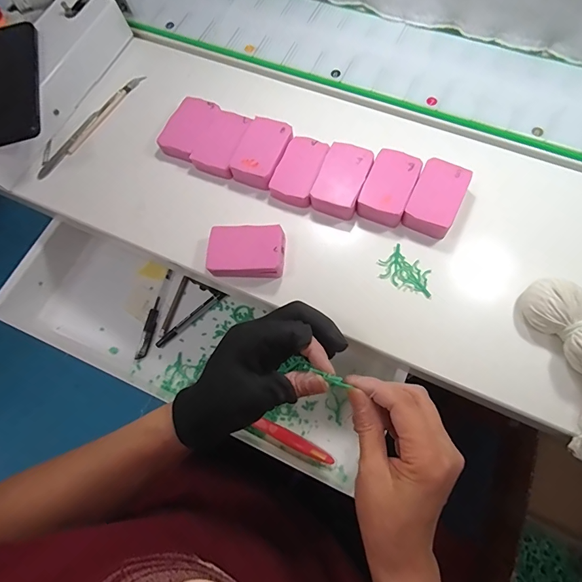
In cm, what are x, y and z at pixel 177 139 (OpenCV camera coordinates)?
(-12.2, -16.6, 41.8)

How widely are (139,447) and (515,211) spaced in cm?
39.3

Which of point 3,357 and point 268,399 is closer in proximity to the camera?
point 268,399

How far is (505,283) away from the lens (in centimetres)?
33.5

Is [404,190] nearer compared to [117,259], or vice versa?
[404,190]

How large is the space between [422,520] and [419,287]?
19.0 cm

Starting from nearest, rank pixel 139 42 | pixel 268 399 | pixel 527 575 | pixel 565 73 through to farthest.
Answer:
pixel 268 399 → pixel 565 73 → pixel 527 575 → pixel 139 42

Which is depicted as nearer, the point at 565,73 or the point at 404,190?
the point at 404,190

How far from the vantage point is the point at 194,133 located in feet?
1.366

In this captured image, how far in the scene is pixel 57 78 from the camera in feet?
1.450

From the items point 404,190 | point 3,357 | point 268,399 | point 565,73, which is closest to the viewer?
point 268,399

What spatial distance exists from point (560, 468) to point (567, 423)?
0.324 m

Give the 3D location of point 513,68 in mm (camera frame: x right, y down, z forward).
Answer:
(248, -247, 394)

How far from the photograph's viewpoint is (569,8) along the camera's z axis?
1.175ft

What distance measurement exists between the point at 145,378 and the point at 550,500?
58.9 centimetres

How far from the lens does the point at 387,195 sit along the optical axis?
350 mm

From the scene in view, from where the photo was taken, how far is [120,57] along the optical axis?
0.495 m

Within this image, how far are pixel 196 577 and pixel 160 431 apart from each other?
9.4 centimetres

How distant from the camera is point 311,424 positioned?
16.39 inches

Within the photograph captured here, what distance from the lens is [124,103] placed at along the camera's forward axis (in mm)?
467

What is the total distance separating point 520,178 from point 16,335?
167.8 centimetres

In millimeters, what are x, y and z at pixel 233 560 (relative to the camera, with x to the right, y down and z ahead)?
(-41, 196, 277)

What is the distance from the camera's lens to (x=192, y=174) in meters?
0.419
